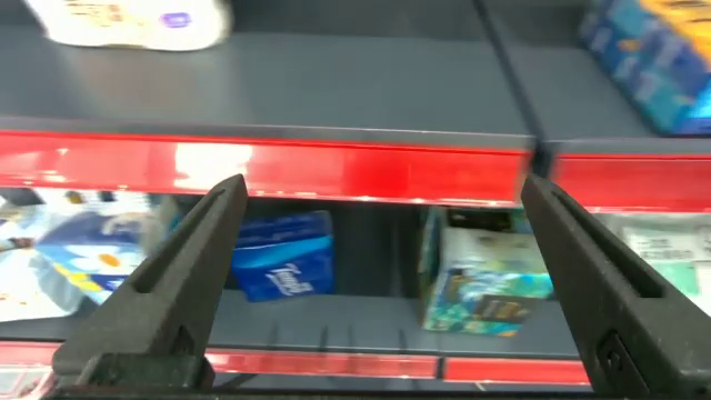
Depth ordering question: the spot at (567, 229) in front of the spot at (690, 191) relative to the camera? Yep.
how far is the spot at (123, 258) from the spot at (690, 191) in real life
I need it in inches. Estimated: 22.4 in.
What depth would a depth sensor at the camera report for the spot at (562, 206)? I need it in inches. It's 4.3 in away.
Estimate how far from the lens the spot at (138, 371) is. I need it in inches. Close to 2.5 in.
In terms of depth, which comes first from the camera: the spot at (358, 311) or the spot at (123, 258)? Should be the spot at (123, 258).
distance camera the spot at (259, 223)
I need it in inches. Looks like 20.6 in.
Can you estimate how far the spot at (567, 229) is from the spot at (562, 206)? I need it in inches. Close to 0.5 in.
